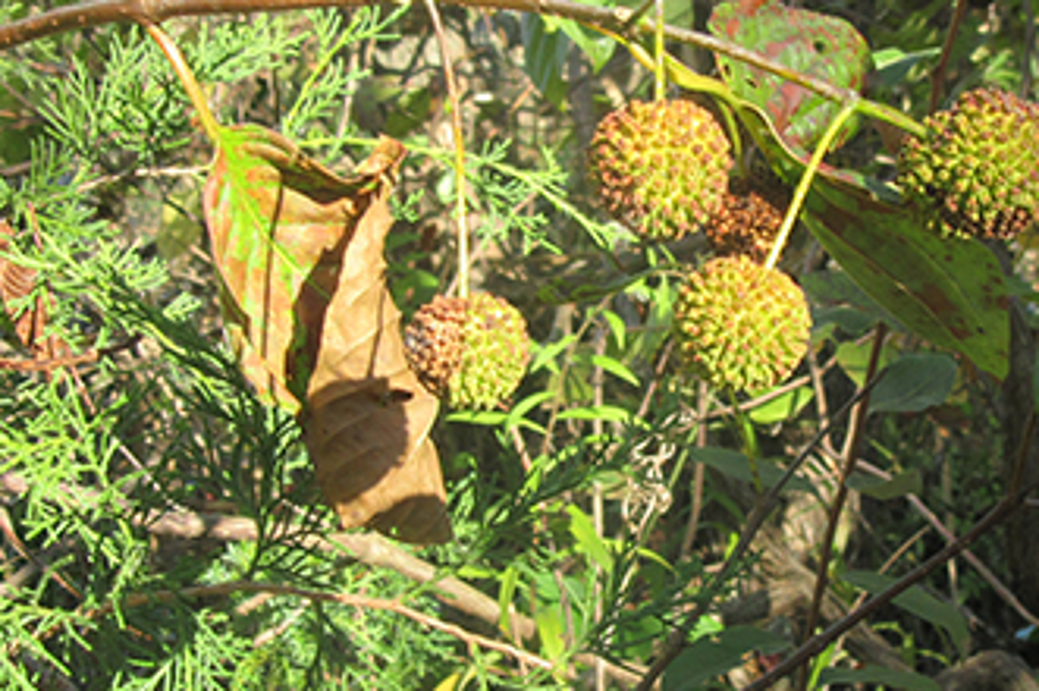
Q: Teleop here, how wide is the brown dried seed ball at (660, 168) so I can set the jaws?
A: 1.7 centimetres wide.
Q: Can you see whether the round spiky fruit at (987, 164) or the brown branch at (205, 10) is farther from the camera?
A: My answer is the round spiky fruit.
